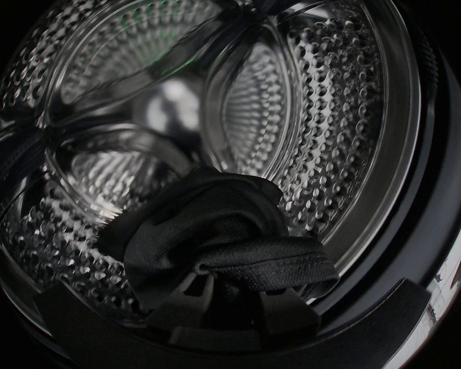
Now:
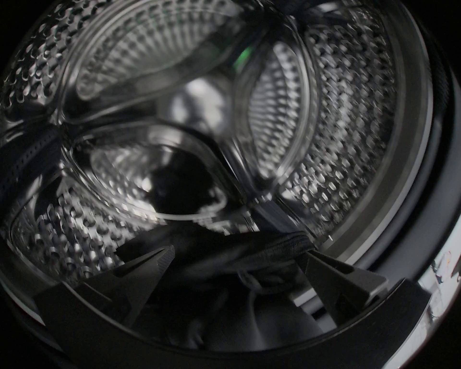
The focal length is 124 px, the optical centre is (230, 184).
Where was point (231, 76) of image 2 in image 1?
[204, 78]
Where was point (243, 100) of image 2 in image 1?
[217, 103]
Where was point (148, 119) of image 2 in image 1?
[124, 122]
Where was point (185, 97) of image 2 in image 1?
[159, 101]
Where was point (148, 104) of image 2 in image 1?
[124, 108]
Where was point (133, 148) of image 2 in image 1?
[111, 153]
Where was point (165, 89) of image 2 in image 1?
[139, 94]
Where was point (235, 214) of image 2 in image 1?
hidden
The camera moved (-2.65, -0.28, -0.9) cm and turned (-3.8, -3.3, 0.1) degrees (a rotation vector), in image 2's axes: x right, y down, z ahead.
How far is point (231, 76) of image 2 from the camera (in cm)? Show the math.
Same point in image 1: (204, 78)
Lens distortion: too large to triangulate
Depth by eye ≈ 13.6 cm
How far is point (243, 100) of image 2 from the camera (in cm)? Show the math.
Same point in image 1: (217, 103)
Lens distortion: too large to triangulate
Depth by eye ≈ 15.9 cm
